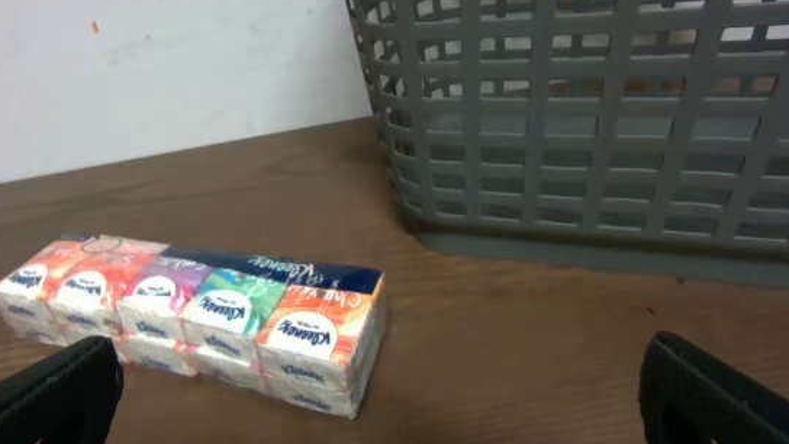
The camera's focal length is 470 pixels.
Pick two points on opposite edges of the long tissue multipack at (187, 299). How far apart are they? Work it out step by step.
Real size ≈ 7.9 cm
Opposite edges: (171, 371), (199, 250)
Size in the image = √((199 - 171)² + (371 - 250)²) = 124 px
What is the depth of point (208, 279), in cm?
28.9
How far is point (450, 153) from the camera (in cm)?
31.0
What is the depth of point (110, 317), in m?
0.295
